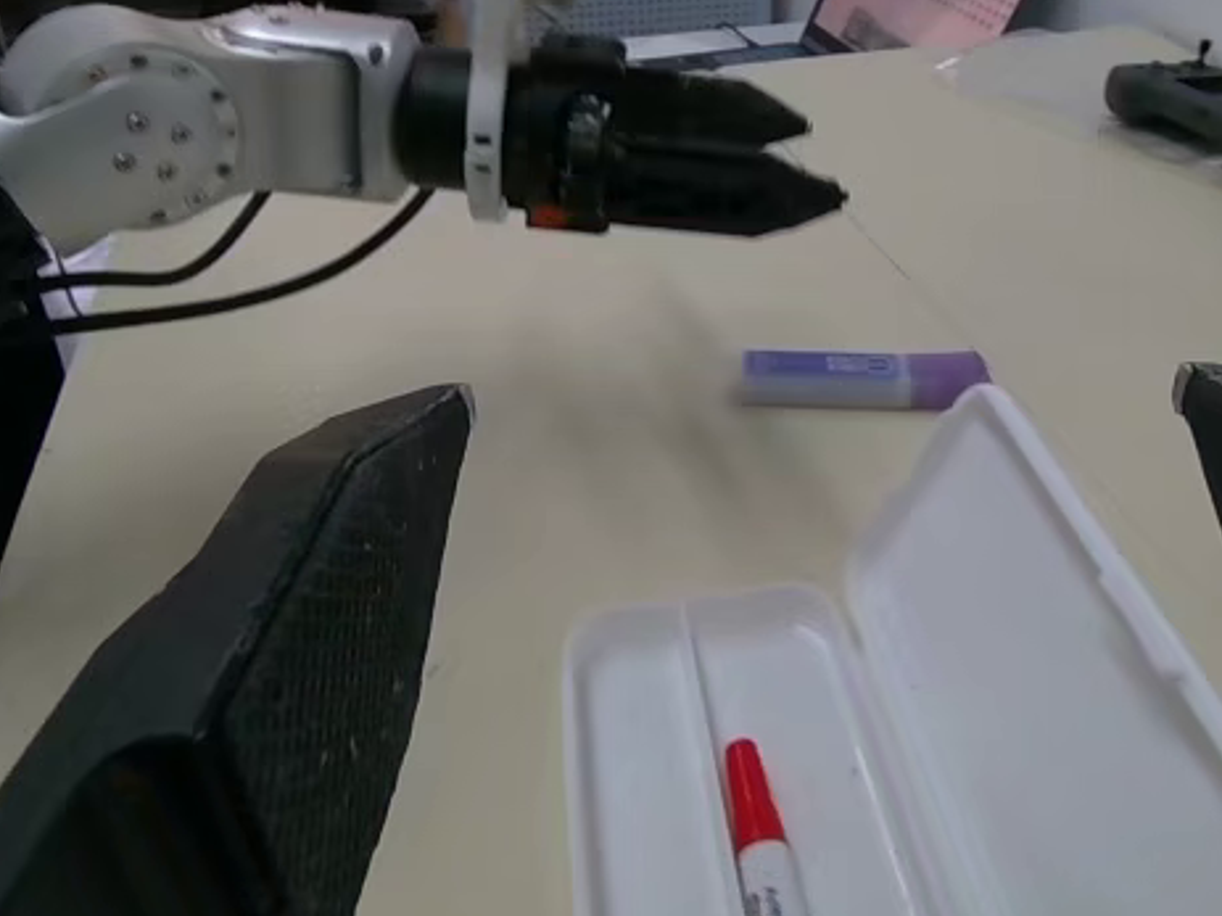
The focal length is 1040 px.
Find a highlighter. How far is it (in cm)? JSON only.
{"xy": [861, 376], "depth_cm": 43.6}
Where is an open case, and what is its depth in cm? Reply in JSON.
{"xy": [954, 727], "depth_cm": 27.3}
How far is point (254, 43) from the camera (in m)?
0.311
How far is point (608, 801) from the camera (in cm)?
28.0
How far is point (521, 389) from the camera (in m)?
0.445
